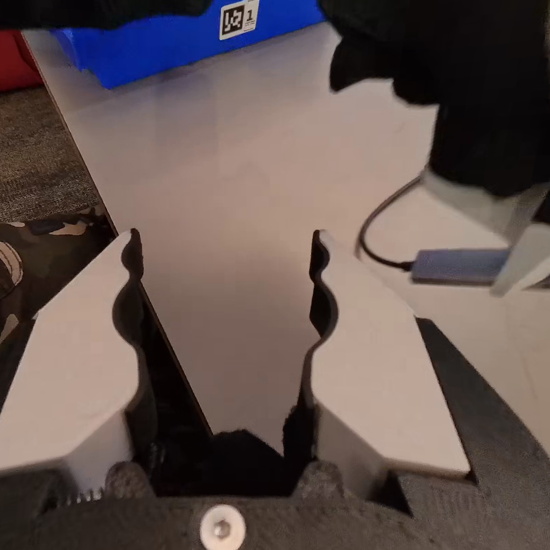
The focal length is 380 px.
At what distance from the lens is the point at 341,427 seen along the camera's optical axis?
0.070 m

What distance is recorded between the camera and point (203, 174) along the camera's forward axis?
286mm

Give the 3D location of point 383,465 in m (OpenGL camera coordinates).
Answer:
(0.017, -0.031, -0.065)

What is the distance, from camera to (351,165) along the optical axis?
0.316m

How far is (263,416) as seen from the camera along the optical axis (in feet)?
0.694

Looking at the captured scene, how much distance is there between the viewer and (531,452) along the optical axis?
0.229 ft

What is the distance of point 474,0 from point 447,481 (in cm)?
12.3

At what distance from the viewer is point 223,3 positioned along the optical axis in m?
0.310

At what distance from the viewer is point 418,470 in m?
0.065

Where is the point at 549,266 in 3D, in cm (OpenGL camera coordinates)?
(10.6, 0.3, -16.6)

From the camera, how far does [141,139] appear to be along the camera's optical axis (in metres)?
0.293

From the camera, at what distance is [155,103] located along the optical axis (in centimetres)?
31.5

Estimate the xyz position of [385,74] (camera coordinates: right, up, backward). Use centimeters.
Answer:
(4.4, 8.5, -16.6)
